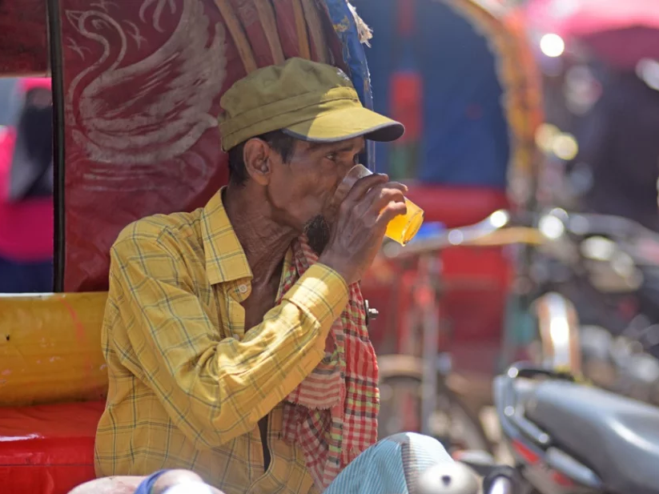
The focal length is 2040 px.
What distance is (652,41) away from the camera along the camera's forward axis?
60.6 feet

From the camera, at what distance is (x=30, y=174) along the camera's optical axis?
977 centimetres

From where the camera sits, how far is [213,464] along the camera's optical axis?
429cm

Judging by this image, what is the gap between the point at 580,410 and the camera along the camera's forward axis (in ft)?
19.2

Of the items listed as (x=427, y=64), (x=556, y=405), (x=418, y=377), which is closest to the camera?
(x=556, y=405)

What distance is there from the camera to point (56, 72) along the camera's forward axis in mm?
5116

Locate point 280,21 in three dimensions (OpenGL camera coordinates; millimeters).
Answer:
(-117, 541, -4889)

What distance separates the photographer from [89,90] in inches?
203

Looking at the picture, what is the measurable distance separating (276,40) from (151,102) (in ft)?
1.49

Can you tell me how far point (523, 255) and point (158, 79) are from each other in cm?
669

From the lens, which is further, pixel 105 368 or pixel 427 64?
pixel 427 64

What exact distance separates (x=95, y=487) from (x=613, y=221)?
12176 millimetres

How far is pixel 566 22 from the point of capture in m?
19.5

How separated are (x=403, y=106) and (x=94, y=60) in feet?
32.7

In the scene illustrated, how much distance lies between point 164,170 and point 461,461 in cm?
116

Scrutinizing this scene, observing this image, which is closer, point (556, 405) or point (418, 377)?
point (556, 405)

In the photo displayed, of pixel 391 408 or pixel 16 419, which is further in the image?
pixel 391 408

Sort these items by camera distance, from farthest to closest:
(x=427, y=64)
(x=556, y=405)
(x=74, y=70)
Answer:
1. (x=427, y=64)
2. (x=556, y=405)
3. (x=74, y=70)

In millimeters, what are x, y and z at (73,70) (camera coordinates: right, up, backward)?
(-641, 443, -5116)

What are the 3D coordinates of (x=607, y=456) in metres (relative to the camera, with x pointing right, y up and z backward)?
(0.74, -0.56, -5.45)

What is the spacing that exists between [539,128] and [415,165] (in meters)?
1.50

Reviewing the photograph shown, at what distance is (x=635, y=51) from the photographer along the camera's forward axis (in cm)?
1848

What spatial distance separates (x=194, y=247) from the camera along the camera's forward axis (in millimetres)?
4446
